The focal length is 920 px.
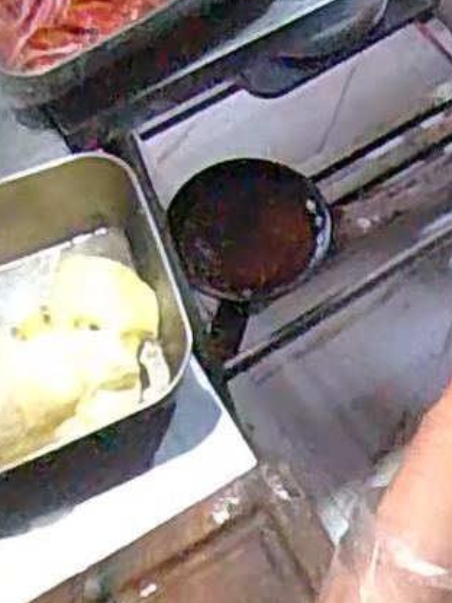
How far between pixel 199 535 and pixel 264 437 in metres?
0.897

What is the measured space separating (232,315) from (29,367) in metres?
0.714

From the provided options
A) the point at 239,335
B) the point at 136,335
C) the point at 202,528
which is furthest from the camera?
the point at 239,335

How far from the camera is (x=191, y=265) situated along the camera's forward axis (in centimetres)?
117.3

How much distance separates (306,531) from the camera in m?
0.421

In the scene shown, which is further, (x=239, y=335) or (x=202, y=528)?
(x=239, y=335)

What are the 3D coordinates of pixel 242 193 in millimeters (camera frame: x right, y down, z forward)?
(22, -143, 1200)

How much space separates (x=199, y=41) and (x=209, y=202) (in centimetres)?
59.5

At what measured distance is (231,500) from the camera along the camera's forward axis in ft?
1.407

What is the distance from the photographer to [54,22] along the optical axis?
1.952ft

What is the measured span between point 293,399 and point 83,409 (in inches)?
35.09

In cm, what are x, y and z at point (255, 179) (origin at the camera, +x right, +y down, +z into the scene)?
(4.0, -16.3, 120.6)

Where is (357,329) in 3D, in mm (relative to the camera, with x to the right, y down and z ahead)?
(196, 40, 1374)

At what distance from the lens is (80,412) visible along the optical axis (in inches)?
18.55

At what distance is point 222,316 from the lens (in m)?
1.162

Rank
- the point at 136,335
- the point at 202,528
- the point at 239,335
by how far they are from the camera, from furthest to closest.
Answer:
the point at 239,335 → the point at 136,335 → the point at 202,528

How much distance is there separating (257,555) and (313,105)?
1.087 metres

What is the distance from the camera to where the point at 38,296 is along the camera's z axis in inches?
20.62

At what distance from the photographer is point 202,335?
1135mm

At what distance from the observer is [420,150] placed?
49.52 inches

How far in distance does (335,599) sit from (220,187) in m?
0.931

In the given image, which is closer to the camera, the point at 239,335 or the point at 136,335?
the point at 136,335

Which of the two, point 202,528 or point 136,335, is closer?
point 202,528
